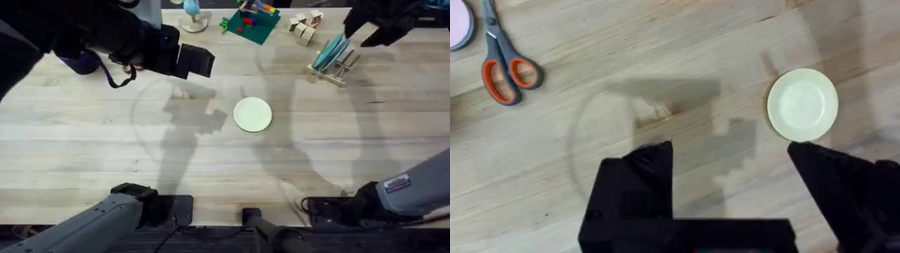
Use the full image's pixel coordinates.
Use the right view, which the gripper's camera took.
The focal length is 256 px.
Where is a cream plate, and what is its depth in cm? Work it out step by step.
Pixel: (802, 104)
Edge pixels: (765, 105), (839, 105)
Size in the image = 839 − 765 = 74 px
Physical size ≈ 11.9 cm
Depth = focal length × physical size ÷ size in the image = 256 × 11.9 ÷ 74 = 41.2 cm
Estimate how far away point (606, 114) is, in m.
0.391
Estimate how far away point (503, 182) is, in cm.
38.7
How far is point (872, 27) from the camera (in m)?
0.410
